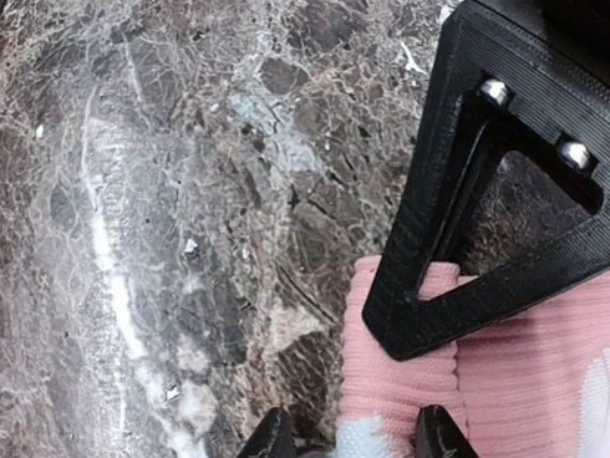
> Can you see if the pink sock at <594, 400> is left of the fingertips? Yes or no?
No.
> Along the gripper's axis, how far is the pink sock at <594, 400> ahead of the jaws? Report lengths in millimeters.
13mm.
